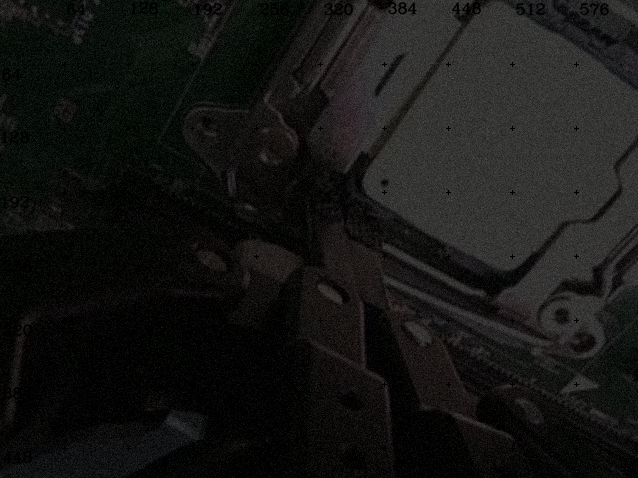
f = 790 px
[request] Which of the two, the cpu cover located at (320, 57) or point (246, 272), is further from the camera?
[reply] The cpu cover located at (320, 57)
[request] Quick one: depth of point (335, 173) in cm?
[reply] Approx. 15.2 cm
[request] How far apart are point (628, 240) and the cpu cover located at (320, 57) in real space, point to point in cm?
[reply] Approx. 7.2 cm
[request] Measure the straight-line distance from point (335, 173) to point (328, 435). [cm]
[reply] Approx. 7.6 cm
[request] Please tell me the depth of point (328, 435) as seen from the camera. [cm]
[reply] Approx. 8.4 cm
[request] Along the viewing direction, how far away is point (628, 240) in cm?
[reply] Approx. 16.0 cm
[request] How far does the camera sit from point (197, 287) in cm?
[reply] Approx. 10.3 cm
